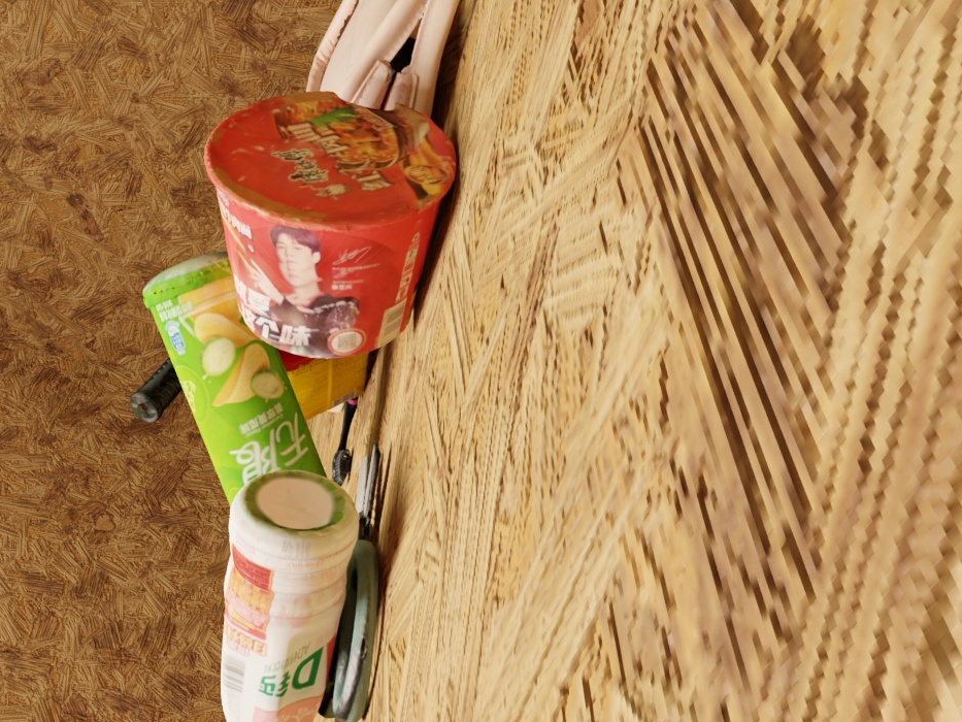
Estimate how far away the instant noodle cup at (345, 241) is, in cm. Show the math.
Edge pixels: (327, 92), (327, 359)
Real size: about 15.4 cm
Apparent size = 359 - 92 = 267 px
Focal length: about 950 px
Distance = focal length * real size / apparent size = 950 * 15.4 / 267 = 54.8 cm
